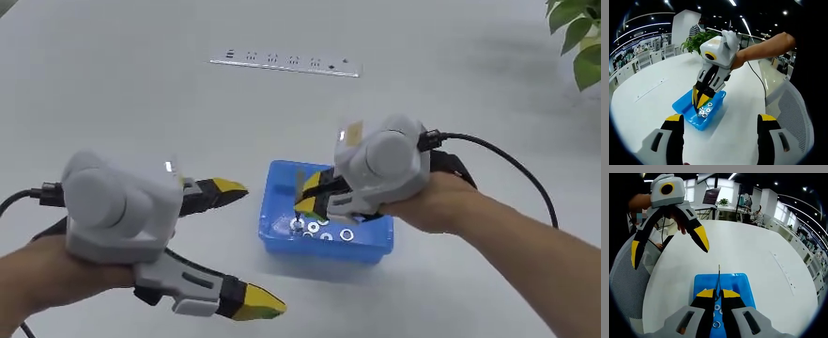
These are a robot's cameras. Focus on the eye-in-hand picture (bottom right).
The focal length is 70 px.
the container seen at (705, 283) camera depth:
16 cm
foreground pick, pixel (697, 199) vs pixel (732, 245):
pixel (732, 245)
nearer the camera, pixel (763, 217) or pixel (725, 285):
pixel (725, 285)
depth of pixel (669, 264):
22 cm
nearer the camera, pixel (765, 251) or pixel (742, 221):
pixel (765, 251)
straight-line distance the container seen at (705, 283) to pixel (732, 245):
24 cm
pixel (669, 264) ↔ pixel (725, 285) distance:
21 cm
